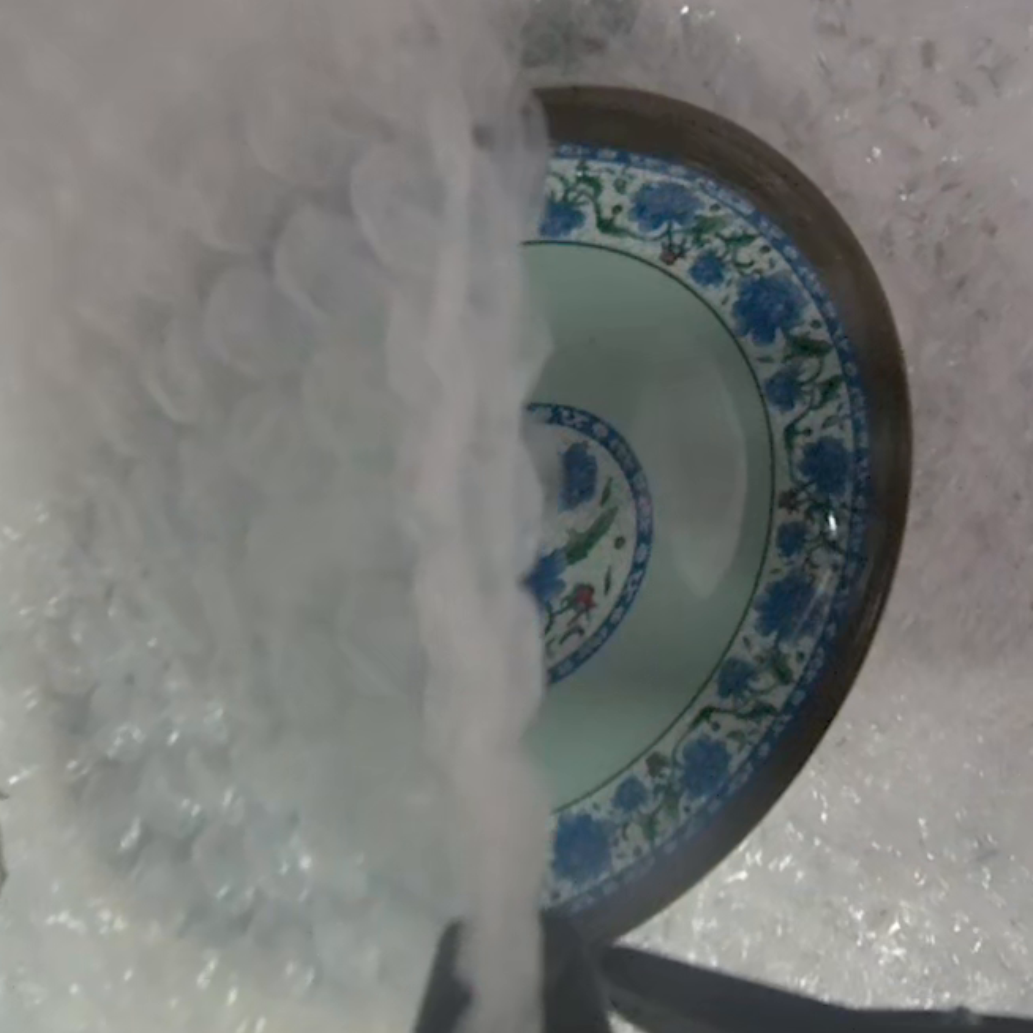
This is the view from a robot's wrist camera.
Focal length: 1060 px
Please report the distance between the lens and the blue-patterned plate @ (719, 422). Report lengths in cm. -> 19.3 cm.
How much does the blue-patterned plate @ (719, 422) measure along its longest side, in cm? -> 12.9 cm.
